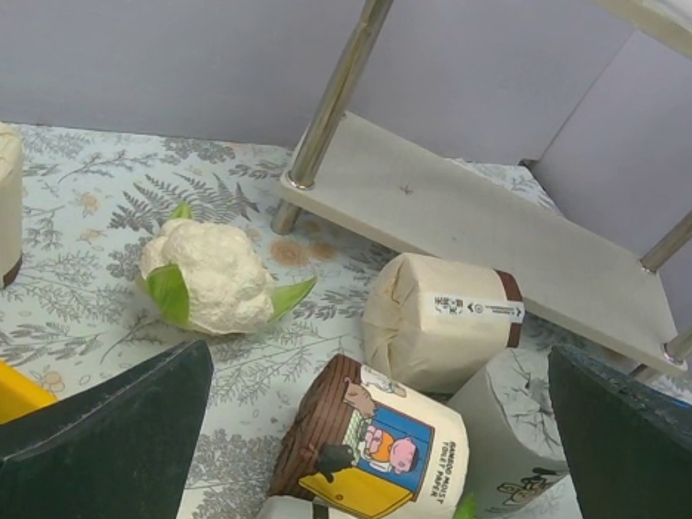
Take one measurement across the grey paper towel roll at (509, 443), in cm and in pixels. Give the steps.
Physical size ~ 11.9 cm
Opposite edges: (492, 358), (522, 504)
Apparent size = sqrt((522 - 492)**2 + (504 - 358)**2) = 149 px
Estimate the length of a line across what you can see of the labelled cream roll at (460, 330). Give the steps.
Physical size ~ 14.4 cm
Opposite edges: (363, 311), (517, 342)
Apparent size = sqrt((517 - 363)**2 + (342 - 311)**2) = 157 px
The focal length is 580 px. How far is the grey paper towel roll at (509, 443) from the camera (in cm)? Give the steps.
Distance from the camera = focal length * physical size / apparent size = 580 * 11.9 / 149 = 46.3 cm
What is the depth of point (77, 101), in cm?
59.0
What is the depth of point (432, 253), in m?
0.595
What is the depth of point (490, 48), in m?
0.784
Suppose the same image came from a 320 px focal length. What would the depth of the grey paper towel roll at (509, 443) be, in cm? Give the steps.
Distance from the camera = focal length * physical size / apparent size = 320 * 11.9 / 149 = 25.6 cm
